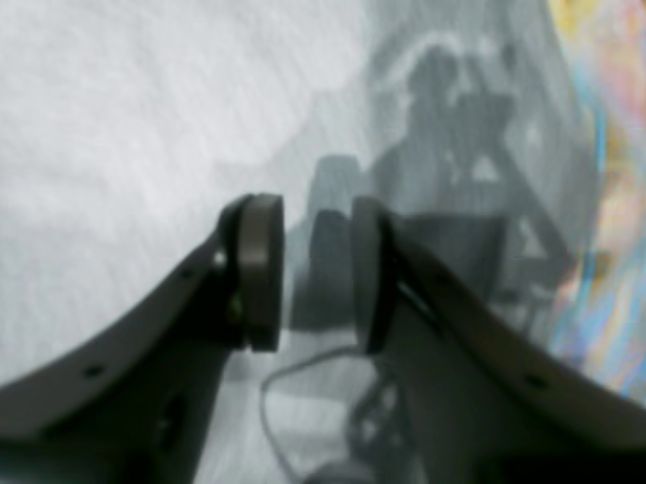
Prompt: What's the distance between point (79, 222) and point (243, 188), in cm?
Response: 8.5 cm.

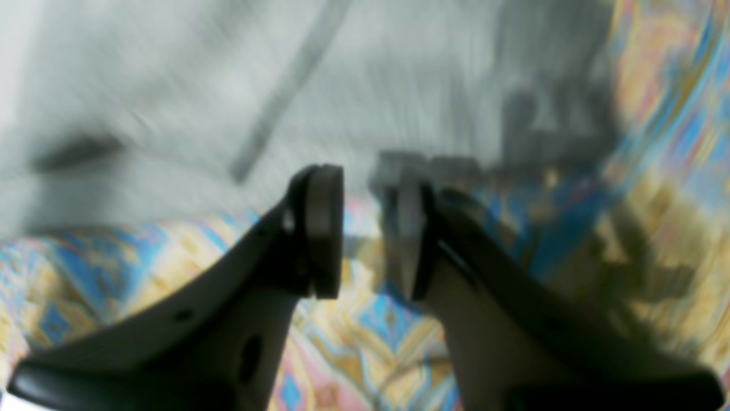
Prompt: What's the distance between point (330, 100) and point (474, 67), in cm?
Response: 8.1 cm.

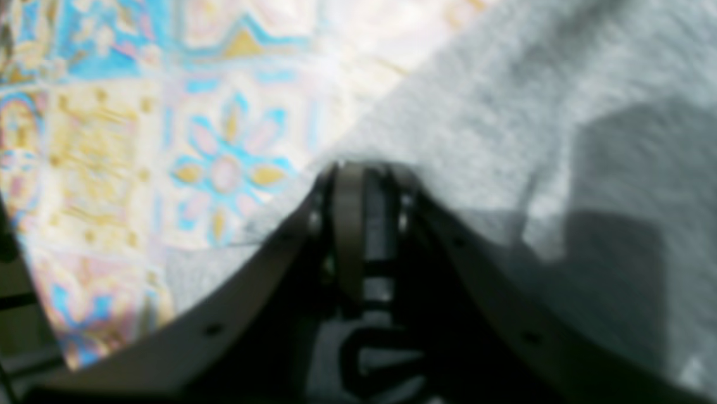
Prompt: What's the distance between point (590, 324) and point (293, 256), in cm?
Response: 8.6 cm.

